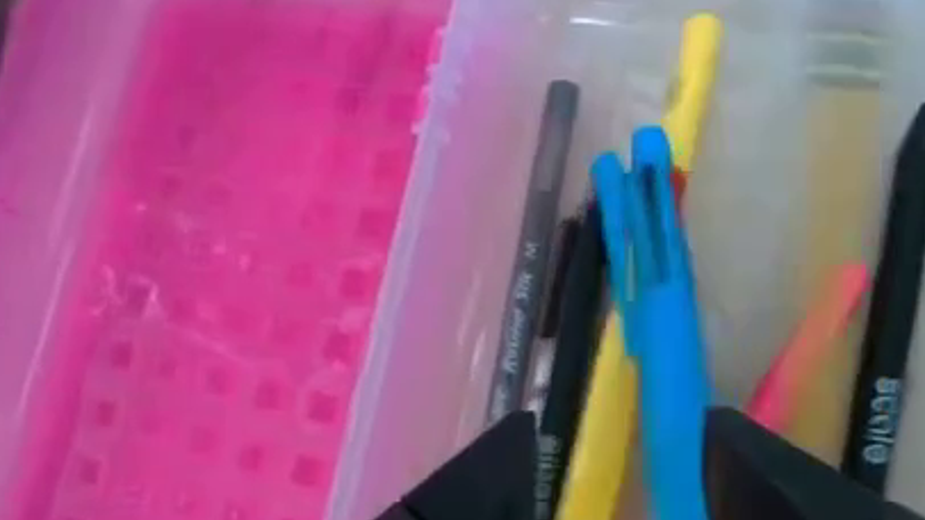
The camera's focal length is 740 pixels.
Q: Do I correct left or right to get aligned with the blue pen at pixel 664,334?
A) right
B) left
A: A
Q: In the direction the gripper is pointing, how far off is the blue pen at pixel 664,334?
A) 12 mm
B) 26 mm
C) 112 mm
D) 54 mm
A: D
